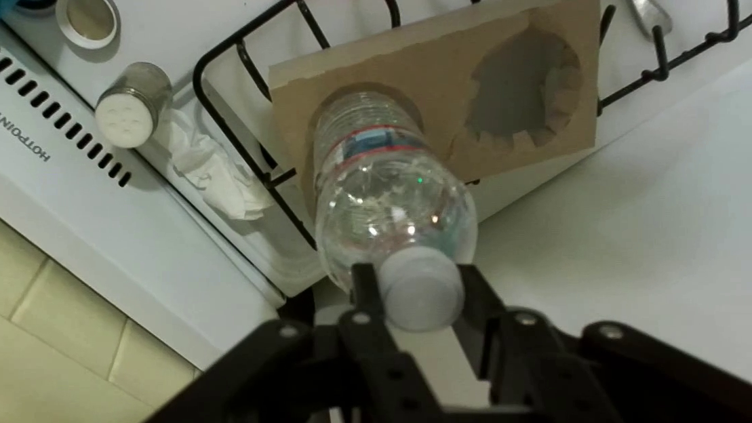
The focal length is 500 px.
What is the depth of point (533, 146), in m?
0.361
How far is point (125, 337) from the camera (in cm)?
42.4
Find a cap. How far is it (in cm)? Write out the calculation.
Pixel: (418, 275)
Opposite edges: (412, 246), (430, 330)
Apparent size = √((430 − 412)² + (330 − 246)²) = 86 px
Real size ≈ 2.8 cm
Depth = focal length × real size ÷ apparent size = 500 × 2.8 ÷ 86 = 16.3 cm
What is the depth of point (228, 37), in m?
0.410
